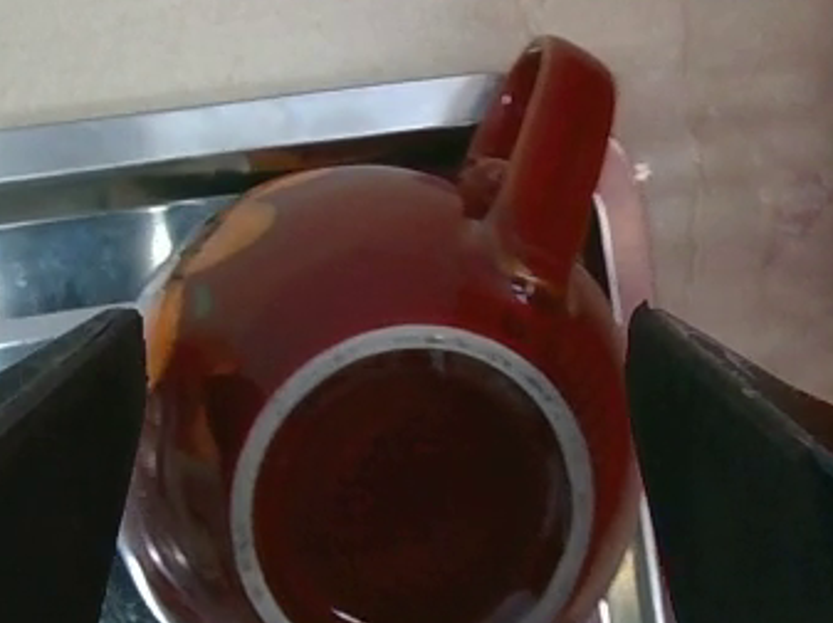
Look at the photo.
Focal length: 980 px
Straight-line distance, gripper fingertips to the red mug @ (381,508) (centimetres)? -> 2.6
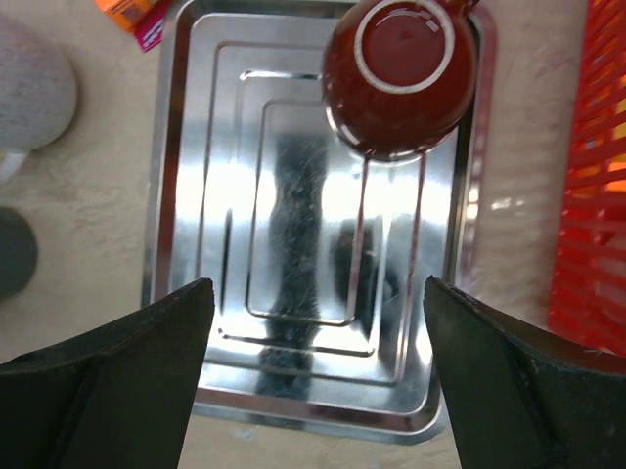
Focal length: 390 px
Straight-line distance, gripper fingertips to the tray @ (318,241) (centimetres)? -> 16.2
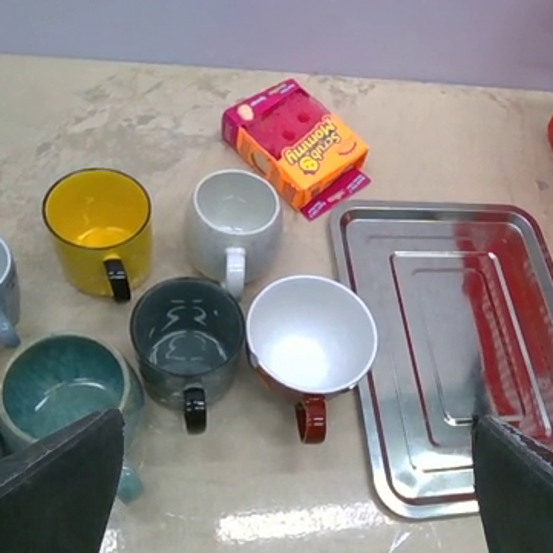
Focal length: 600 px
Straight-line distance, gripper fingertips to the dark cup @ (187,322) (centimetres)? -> 39.5
